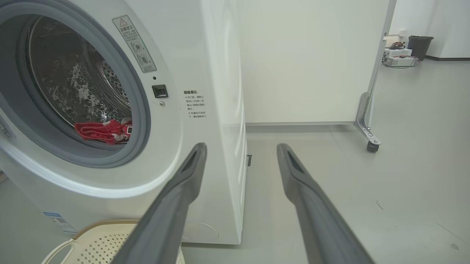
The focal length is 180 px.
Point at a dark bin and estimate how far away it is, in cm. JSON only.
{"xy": [419, 45], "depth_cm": 191.5}
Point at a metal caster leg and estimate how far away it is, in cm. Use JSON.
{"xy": [369, 135], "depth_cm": 80.5}
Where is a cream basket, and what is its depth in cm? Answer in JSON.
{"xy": [91, 242], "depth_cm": 43.8}
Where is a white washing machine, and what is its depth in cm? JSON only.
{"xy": [205, 73], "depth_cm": 24.9}
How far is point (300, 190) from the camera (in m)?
0.08
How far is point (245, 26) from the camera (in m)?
0.70
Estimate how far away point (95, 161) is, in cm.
38.0
